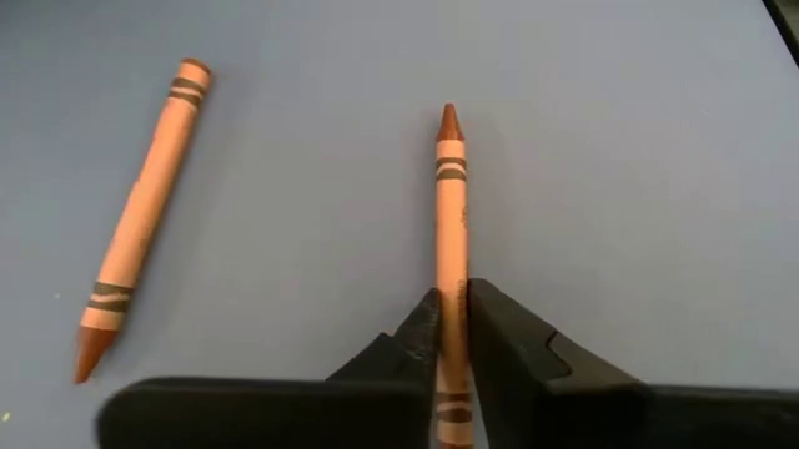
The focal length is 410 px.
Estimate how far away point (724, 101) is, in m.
0.115
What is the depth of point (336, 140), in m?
0.112
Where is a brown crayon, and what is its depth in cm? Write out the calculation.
Pixel: (104, 313)
Opposite edges: (78, 382), (200, 61)
Span in pixels = sqrt((200 - 78)^2 + (382 - 61)^2) = 343 px
True span ≈ 9.0 cm
Distance = focal length * true span / span in pixels = 410 * 9.0 / 343 = 10.8 cm
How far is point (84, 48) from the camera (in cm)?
11.9
